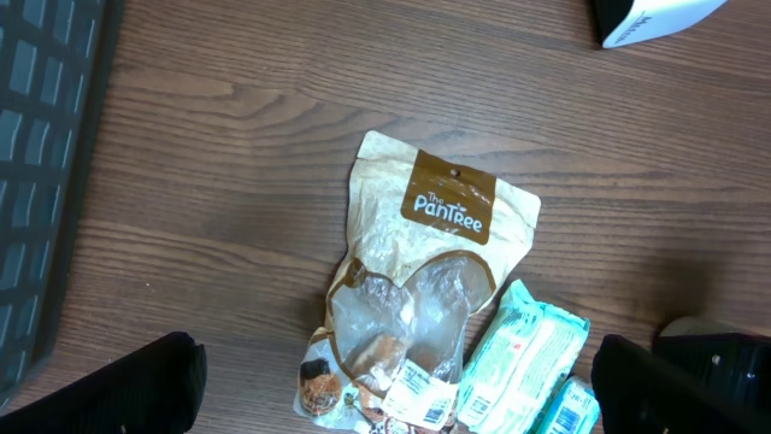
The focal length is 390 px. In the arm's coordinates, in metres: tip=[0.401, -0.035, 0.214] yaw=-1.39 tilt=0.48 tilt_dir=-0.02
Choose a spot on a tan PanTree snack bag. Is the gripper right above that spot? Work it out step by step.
Tan PanTree snack bag: at (442, 221)
Going straight down, the gripper lands at: (358, 266)
Error right in the picture: about 0.060 m
Error up in the picture: about 0.034 m
Picture right, in the arm's axes = (cos(yaw), sin(yaw)) = (cos(-1.39), sin(-1.39)) = (0.180, -0.984)
Picture up, in the arm's axes = (-sin(yaw), cos(yaw)) = (0.984, 0.180)
Move = error right * picture right + error up * picture up = 0.060 * (0.180, -0.984) + 0.034 * (0.984, 0.180) = (0.044, -0.053) m
Goal = tip + move = (0.401, -0.035) + (0.044, -0.053) = (0.445, -0.088) m
Distance to move = sqrt(0.044^2 + (-0.053)^2) = 0.069 m
Lined up (within 0.02 m)? 0.069 >= 0.02, so no
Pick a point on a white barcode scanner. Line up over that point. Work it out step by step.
White barcode scanner: at (633, 19)
Going straight down, the gripper lands at: (358, 266)
Error right in the picture: about 0.200 m
Error up in the picture: about 0.185 m
Picture right, in the arm's axes = (cos(yaw), sin(yaw)) = (cos(-1.39), sin(-1.39)) = (0.180, -0.984)
Picture up, in the arm's axes = (-sin(yaw), cos(yaw)) = (0.984, 0.180)
Move = error right * picture right + error up * picture up = 0.200 * (0.180, -0.984) + 0.185 * (0.984, 0.180) = (0.218, -0.164) m
Goal = tip + move = (0.401, -0.035) + (0.218, -0.164) = (0.619, -0.199) m
Distance to move = sqrt(0.218^2 + (-0.164)^2) = 0.273 m
Lined up to begin with (within 0.02 m)? 0.273 >= 0.02, so no
